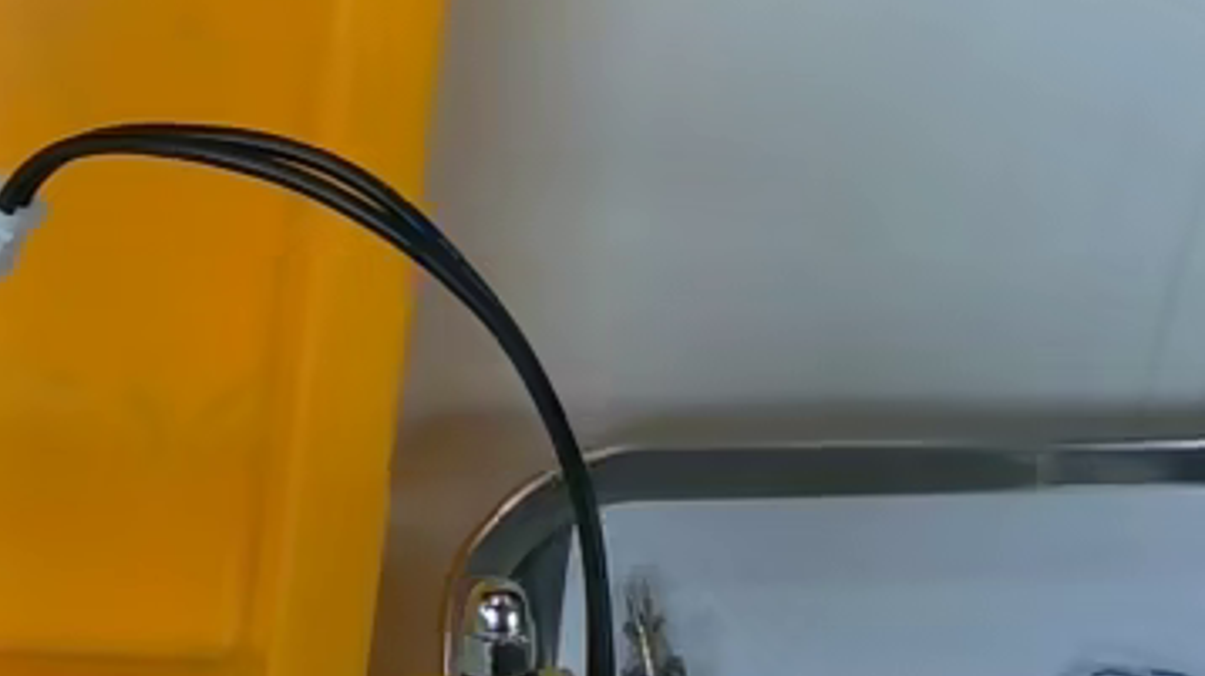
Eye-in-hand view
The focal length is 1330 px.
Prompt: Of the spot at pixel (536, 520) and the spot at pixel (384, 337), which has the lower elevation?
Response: Of the spot at pixel (536, 520) and the spot at pixel (384, 337), the spot at pixel (536, 520) is lower.

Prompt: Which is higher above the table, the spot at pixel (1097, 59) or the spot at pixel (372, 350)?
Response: Of the spot at pixel (1097, 59) and the spot at pixel (372, 350), the spot at pixel (372, 350) is higher.

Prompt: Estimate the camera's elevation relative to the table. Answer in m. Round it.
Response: The camera is 0.26m above the table.

